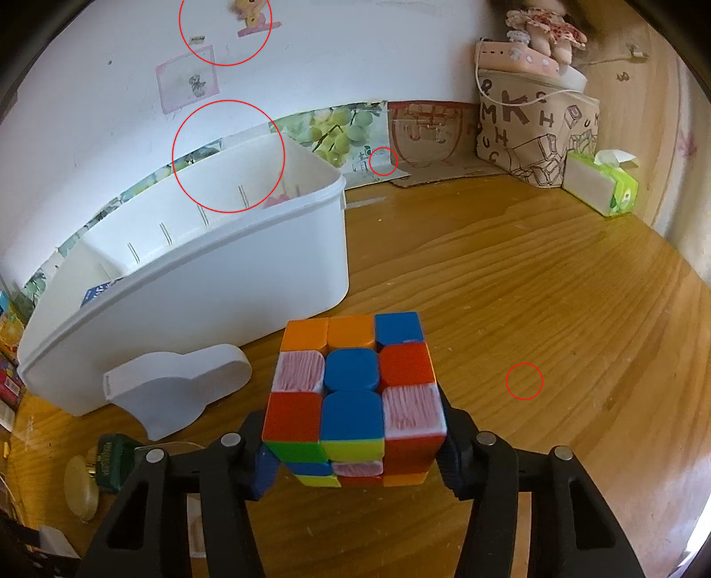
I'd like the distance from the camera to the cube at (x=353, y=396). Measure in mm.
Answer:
81
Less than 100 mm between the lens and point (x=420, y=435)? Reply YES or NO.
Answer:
YES
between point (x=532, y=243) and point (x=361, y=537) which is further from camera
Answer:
point (x=532, y=243)
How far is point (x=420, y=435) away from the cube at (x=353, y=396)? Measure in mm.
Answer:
23
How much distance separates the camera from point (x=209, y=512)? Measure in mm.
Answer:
44
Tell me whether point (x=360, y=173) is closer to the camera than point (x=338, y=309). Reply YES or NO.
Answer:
NO
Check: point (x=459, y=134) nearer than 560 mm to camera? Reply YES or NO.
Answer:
YES
